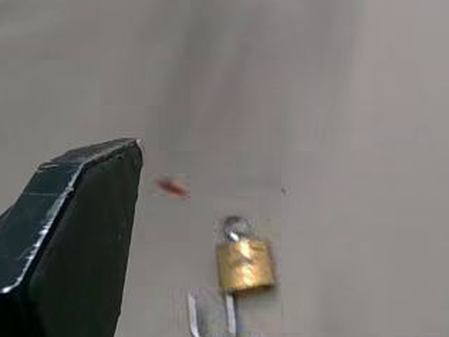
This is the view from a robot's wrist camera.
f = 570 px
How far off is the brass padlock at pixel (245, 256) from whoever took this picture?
23.7 centimeters
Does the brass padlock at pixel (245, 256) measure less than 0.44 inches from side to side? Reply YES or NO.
NO
